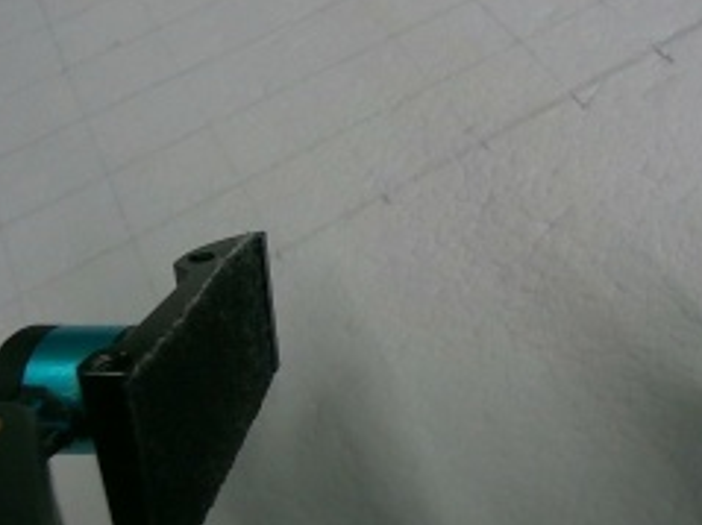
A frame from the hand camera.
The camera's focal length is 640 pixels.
Find the distance between point 118,224 and the camera. Answer in mm. Roughly is fine. Answer in JSON. Answer: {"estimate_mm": 140}
Find the distance between point 186,415 and the camera. Answer in mm. Roughly is fine. Answer in JSON. Answer: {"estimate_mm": 73}
Find the distance between point 462,494 and the camera. Answer in mm. Roughly is fine. Answer in JSON. Answer: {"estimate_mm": 100}
Find the distance between point 268,435 and the camera. Answer in mm. Roughly is fine. Answer in JSON. Answer: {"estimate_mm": 111}
